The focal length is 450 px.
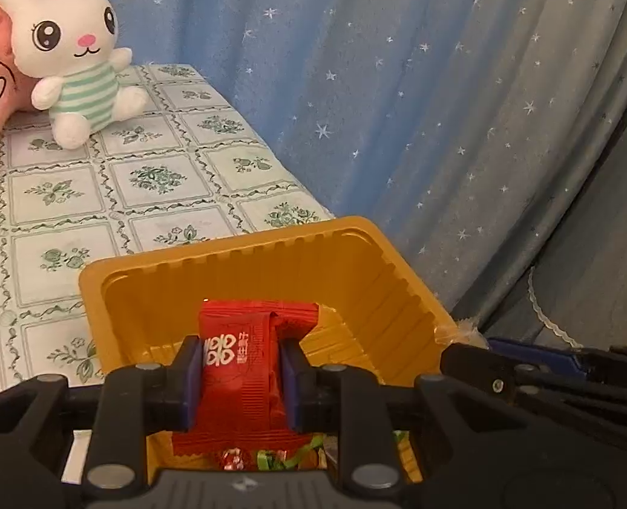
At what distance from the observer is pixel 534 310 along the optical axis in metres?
1.112

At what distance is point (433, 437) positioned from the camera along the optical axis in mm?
83

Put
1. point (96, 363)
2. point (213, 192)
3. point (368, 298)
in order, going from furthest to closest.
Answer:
point (213, 192)
point (368, 298)
point (96, 363)

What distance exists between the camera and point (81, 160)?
1.292 ft

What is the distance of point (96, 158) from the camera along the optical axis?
0.403m

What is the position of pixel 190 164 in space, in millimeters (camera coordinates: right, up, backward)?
(-122, 91, -435)

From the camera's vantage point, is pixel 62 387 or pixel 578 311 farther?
pixel 578 311

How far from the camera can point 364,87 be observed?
30.59 inches

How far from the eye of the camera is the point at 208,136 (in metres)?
0.481

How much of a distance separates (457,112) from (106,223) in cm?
82.4

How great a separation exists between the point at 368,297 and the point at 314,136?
1.871 ft

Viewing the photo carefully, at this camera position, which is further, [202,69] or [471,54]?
[471,54]

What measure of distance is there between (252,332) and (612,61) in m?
1.082

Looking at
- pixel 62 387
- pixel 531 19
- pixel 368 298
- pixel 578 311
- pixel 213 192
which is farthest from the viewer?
pixel 578 311

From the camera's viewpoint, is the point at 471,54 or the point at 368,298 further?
the point at 471,54

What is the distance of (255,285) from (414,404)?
21.7 cm

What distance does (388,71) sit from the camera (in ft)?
2.504

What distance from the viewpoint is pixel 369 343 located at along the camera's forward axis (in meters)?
0.330

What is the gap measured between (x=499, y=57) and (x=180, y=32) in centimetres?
65.9

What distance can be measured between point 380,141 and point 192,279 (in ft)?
2.400

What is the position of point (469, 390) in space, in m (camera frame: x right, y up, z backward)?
(0.035, -0.030, -0.094)

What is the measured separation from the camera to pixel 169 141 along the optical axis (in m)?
0.457

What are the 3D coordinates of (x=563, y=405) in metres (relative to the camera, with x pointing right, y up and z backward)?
(0.073, -0.043, -0.111)
